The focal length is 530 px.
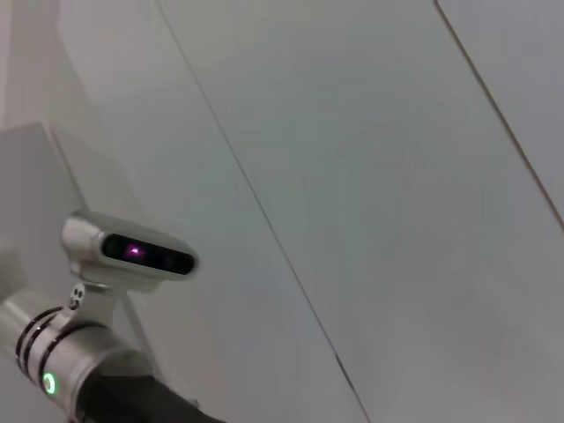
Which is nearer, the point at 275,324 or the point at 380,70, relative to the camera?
the point at 380,70

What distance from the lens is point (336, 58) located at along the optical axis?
1.759 ft

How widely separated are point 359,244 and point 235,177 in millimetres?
219

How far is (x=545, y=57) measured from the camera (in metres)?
0.397

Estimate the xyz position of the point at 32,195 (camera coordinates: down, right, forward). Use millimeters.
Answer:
(-41, -588, 1239)

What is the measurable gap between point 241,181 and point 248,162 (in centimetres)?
3.7

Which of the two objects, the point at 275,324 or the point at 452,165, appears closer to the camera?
the point at 452,165

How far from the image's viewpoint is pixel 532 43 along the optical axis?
39.8 cm

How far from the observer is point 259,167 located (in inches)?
26.98

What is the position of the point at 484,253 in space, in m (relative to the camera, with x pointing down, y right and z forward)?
(0.037, 0.178, 0.487)

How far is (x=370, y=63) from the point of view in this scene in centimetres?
50.8

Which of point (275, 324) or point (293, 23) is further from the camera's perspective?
point (275, 324)

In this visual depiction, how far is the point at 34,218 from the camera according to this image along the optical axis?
123.0cm

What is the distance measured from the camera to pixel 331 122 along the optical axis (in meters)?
0.568

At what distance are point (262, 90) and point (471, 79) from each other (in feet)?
0.872

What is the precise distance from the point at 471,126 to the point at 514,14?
9.4cm

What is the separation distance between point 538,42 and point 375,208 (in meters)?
0.225

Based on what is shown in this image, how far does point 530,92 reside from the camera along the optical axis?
1.357ft

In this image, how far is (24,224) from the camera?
122.0 centimetres

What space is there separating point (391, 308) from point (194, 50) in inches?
16.28

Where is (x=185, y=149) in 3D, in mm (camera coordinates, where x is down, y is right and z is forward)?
(-96, -154, 804)
